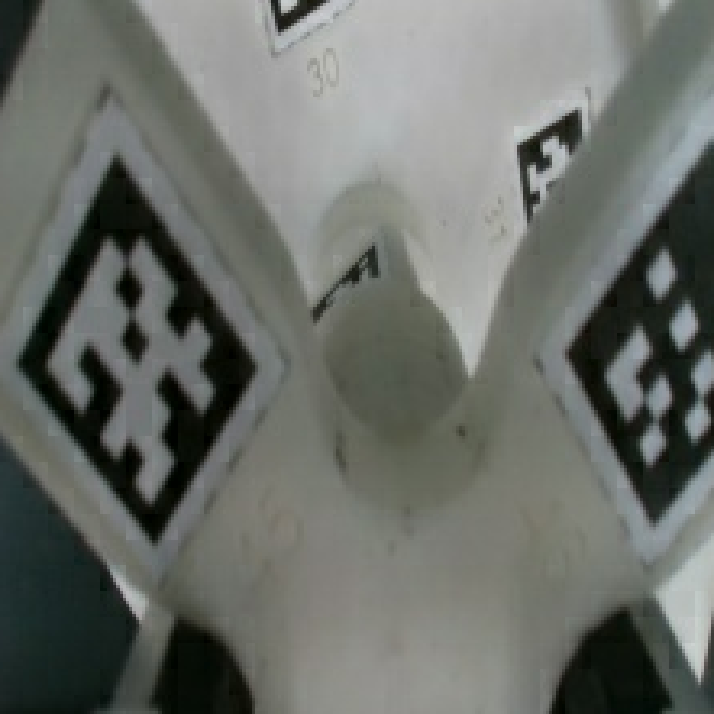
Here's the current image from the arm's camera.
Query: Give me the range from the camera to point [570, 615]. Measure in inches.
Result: 2.7
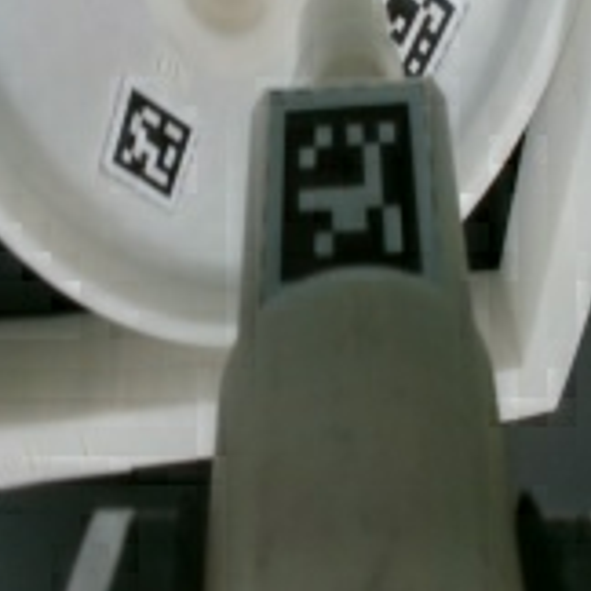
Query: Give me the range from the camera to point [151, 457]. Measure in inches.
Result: 9.0
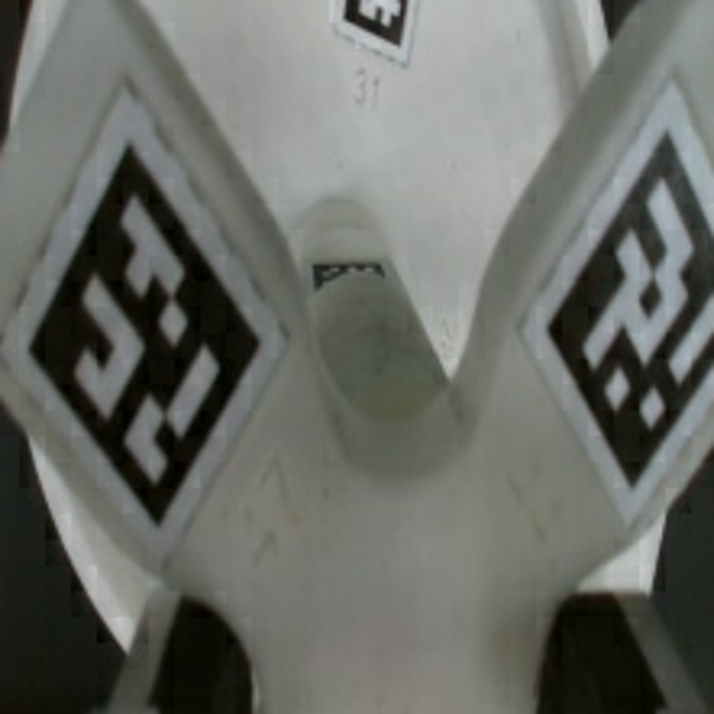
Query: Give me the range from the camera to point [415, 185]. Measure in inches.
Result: 7.0
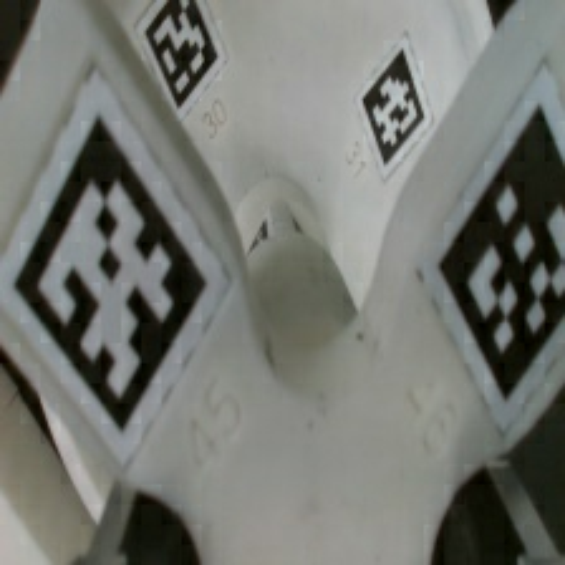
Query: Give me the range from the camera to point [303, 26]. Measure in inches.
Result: 6.4
